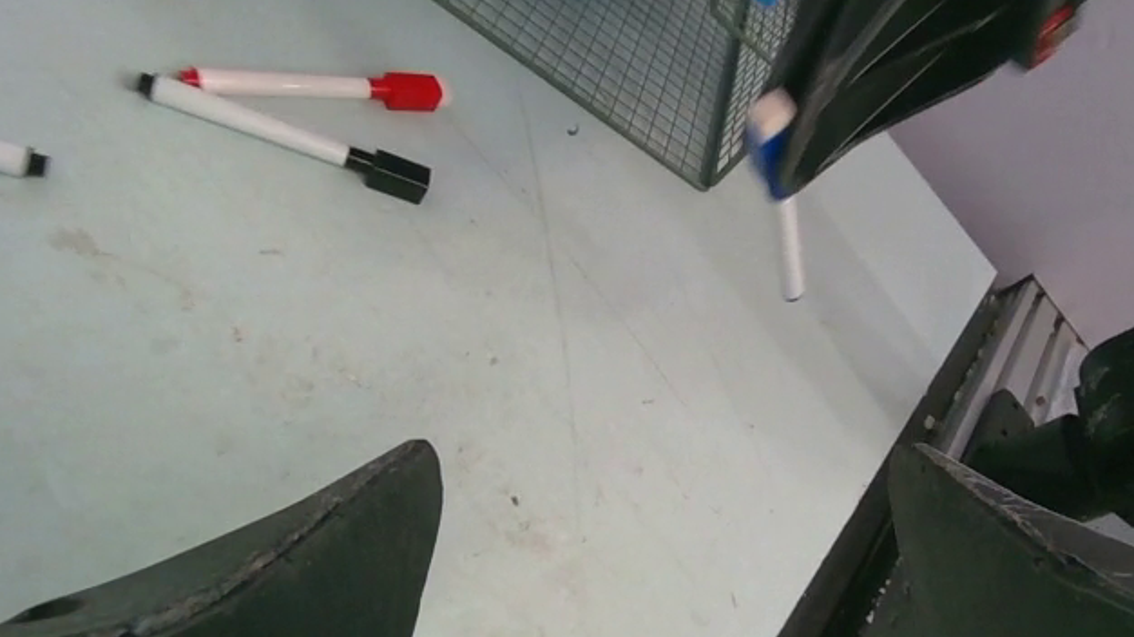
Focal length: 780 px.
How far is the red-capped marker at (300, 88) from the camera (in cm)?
31.8
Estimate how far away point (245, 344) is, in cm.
25.6
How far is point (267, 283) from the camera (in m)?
0.271
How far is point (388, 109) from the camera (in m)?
0.344
